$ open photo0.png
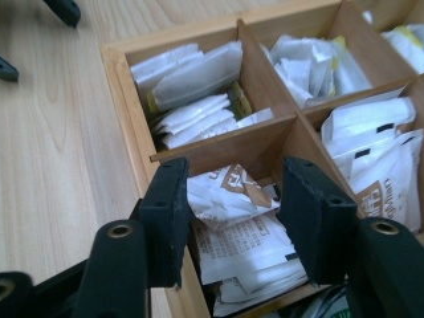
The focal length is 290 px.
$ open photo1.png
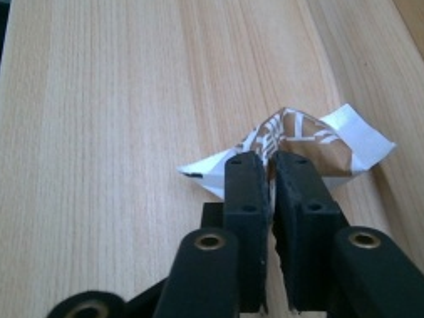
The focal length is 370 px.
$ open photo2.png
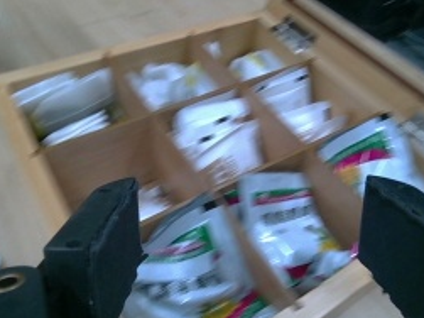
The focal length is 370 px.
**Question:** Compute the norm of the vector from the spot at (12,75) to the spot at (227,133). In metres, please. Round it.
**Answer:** 0.14 m.

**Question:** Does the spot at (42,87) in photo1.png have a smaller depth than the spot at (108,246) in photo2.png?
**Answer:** No.

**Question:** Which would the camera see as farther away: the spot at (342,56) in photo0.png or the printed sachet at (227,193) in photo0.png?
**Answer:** The spot at (342,56) in photo0.png.

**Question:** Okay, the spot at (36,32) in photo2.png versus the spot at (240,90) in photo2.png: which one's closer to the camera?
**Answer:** The spot at (240,90) in photo2.png.

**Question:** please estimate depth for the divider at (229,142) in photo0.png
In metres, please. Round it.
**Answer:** 0.13 m.

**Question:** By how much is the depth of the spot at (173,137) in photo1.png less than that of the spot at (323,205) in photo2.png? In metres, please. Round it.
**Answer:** 0.09 m.

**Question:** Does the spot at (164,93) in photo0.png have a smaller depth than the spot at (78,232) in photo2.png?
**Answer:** No.

